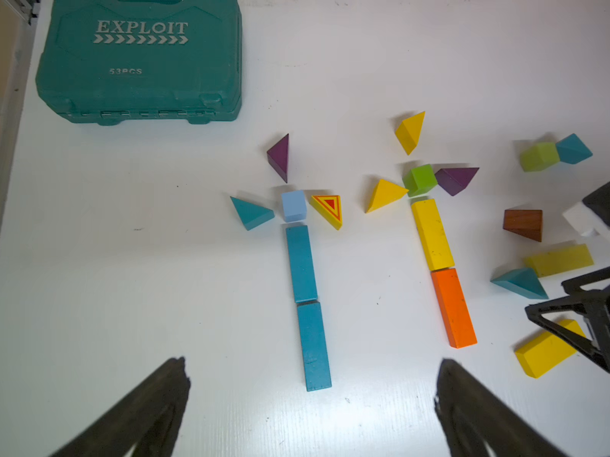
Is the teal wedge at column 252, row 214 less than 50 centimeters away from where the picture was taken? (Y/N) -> Y
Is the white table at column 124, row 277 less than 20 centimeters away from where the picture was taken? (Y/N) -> N
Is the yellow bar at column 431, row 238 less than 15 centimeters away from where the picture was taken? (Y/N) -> N
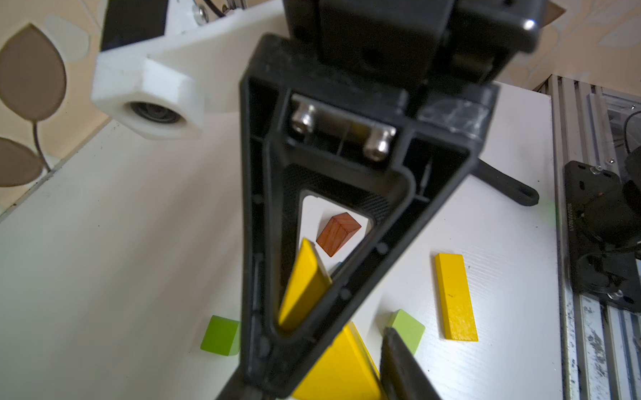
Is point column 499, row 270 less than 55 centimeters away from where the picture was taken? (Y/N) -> Y
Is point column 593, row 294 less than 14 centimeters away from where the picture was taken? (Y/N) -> N
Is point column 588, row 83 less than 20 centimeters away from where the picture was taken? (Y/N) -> N
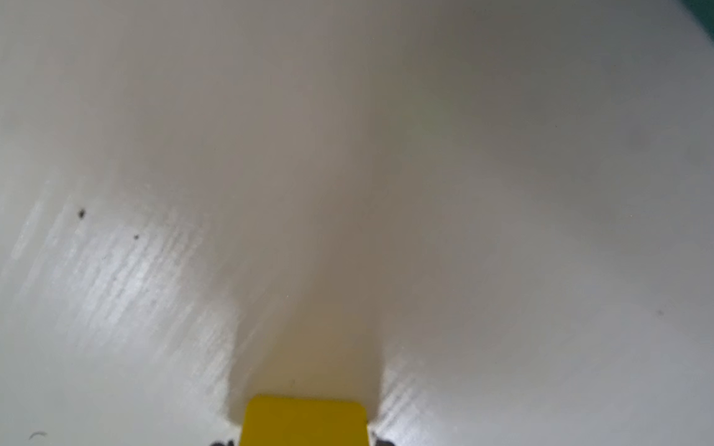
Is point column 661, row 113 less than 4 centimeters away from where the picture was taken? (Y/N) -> N
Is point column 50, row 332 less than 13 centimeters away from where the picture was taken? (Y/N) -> Y
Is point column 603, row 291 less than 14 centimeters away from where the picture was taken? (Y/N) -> Y
